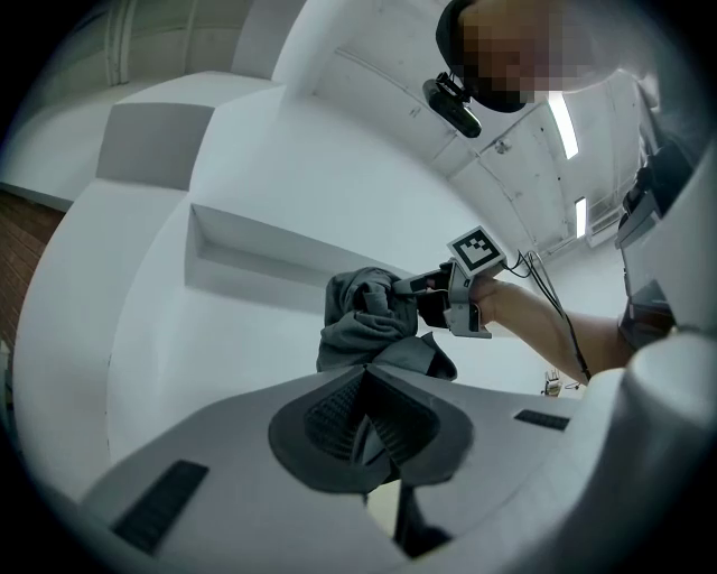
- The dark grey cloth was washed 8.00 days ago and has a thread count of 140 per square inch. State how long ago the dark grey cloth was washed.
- The dark grey cloth was washed 8.00 days ago.
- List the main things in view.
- Dark grey cloth, grippers, black-and-white marker, cables, person, ceiling lights, white walls
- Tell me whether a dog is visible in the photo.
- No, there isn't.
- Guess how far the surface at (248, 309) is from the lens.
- 40.3 cm
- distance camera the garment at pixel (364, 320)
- 21.0 cm
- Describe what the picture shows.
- A fisheye view past a gripper's jaws shows a person using another hand-held gripper with a square marker to hold a bunched dark grey cloth in a white-walled room.
